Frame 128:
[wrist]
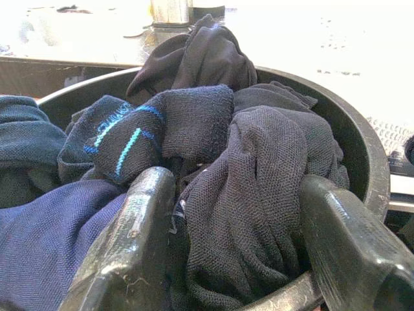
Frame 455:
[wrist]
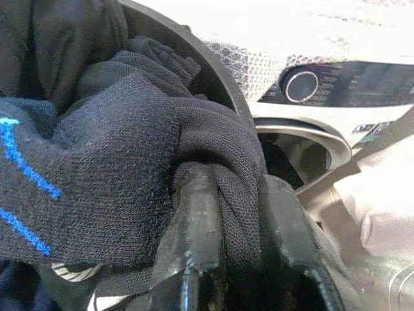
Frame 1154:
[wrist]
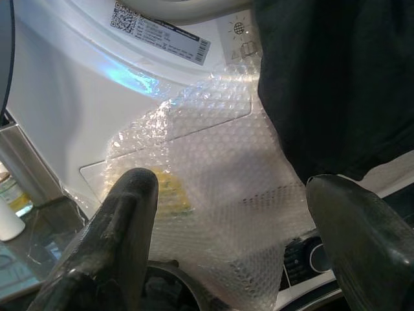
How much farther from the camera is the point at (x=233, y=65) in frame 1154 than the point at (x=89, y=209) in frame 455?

16.7 cm

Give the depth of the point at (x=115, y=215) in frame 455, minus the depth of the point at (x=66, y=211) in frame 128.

-3.4 cm

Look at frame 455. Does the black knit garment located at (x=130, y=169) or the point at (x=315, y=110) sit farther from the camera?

The point at (x=315, y=110)

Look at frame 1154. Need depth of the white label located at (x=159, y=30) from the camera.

22.0 cm

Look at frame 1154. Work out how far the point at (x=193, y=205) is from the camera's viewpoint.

26.9 cm

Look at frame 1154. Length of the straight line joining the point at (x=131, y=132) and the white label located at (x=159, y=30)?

9.1 cm

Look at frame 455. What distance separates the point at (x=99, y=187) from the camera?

7.3 cm

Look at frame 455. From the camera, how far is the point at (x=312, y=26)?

26.3 cm

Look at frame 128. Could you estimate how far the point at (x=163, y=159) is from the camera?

14.4 cm

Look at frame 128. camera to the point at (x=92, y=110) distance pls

20.2 cm

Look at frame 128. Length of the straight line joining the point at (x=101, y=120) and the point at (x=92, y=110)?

1.2 cm

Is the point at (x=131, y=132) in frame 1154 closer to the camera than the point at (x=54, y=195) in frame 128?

No

